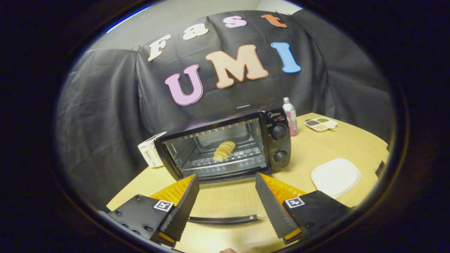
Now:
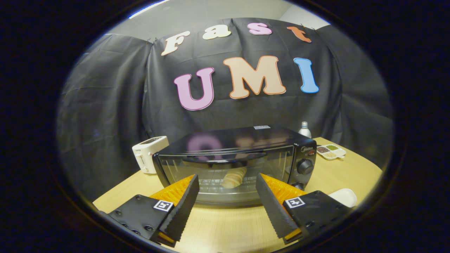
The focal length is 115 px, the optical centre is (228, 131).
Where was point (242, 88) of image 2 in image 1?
[227, 77]
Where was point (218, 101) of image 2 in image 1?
[207, 93]
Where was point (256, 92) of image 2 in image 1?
[240, 79]
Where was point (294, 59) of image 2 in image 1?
[272, 44]
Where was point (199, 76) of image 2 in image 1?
[186, 74]
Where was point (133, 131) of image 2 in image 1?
[136, 134]
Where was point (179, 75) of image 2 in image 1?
[168, 76]
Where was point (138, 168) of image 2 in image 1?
[146, 165]
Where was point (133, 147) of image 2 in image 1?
[139, 146]
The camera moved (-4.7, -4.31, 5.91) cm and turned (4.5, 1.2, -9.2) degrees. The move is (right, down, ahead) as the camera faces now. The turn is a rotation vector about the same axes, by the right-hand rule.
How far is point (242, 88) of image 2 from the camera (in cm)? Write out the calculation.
Match in image 1: (227, 77)
Lens distortion: too large to triangulate
Depth ≈ 61.7 cm
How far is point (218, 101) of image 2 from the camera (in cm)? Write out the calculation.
Match in image 1: (207, 93)
Lens distortion: too large to triangulate
Depth ≈ 66.1 cm
